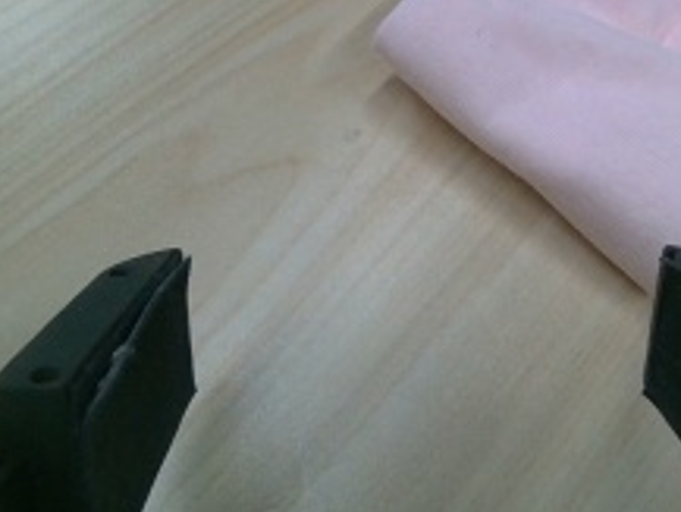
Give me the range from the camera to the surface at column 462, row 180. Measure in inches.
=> 5.9in
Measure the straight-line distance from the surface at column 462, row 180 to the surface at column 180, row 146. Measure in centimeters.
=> 6.3cm
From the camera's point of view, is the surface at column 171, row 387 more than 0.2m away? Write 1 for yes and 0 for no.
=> 0
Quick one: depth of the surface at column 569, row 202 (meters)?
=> 0.137m
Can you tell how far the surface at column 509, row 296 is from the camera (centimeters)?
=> 13.8cm
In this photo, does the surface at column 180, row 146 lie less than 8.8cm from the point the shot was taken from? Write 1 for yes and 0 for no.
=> 0
